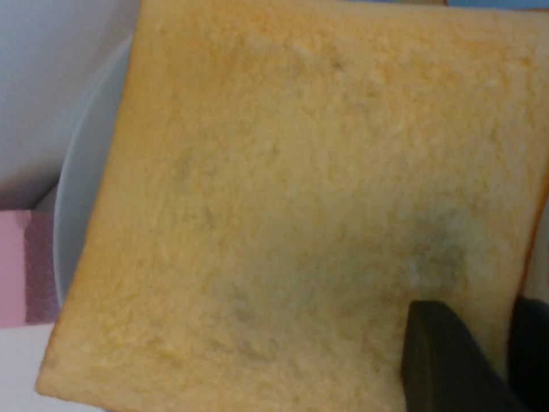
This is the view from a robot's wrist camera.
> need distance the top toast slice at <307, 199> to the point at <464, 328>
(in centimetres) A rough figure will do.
4cm.
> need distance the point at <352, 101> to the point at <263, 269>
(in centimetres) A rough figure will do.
4cm.
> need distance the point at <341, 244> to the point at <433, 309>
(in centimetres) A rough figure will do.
2cm.
